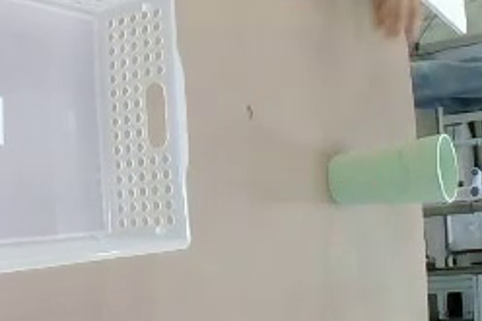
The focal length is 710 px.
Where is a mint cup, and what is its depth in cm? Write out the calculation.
Position in the image: (418, 170)
Endpoints: (329, 169), (457, 169)
Apparent span = 457 - 329 = 128 px
Real span ~ 16.7 cm
Distance = focal length * real span / apparent span = 710 * 16.7 / 128 = 92.6 cm
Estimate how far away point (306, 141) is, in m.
0.864
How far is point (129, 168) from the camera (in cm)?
56.4
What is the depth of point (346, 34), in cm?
100.2
